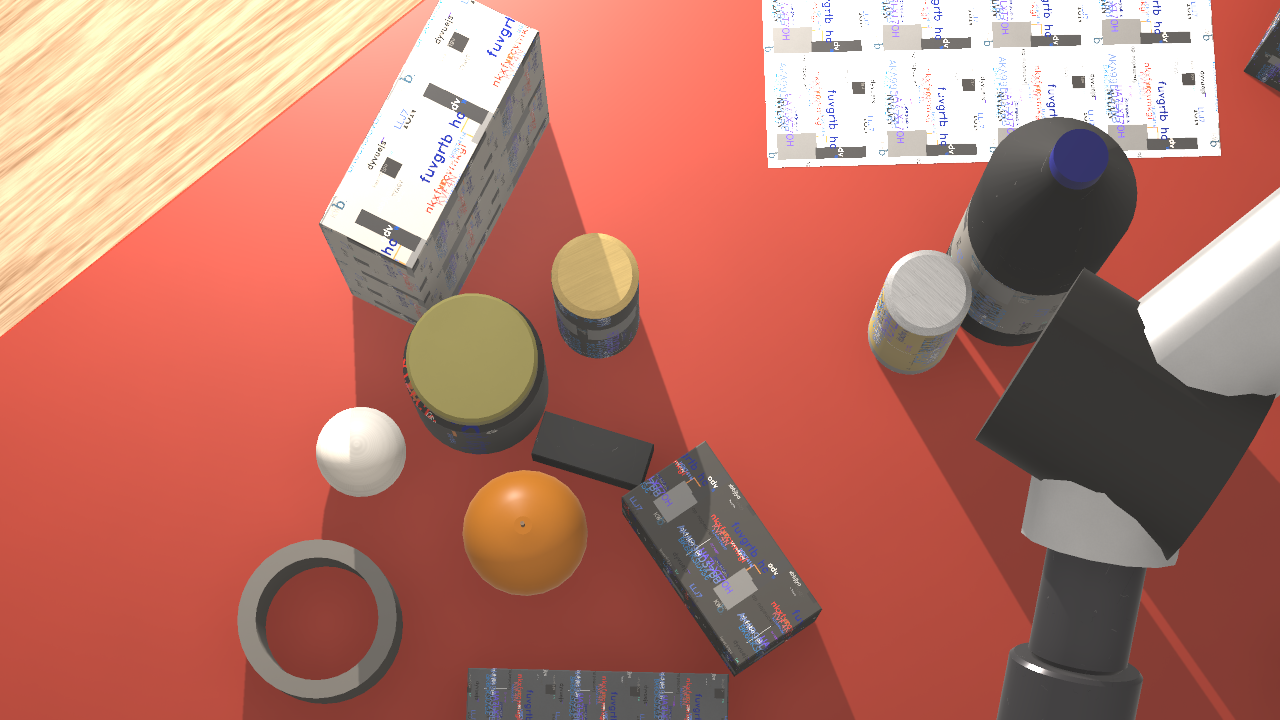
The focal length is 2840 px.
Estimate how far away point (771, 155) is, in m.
1.858
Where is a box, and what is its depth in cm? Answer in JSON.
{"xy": [439, 160], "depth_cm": 165.7}
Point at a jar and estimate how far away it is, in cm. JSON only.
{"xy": [476, 373], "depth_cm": 172.1}
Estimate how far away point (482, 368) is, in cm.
172.1
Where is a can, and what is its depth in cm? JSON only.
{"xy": [919, 311], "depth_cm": 170.2}
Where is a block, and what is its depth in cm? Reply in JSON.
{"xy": [592, 451], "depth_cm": 179.3}
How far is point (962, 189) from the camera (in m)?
1.854
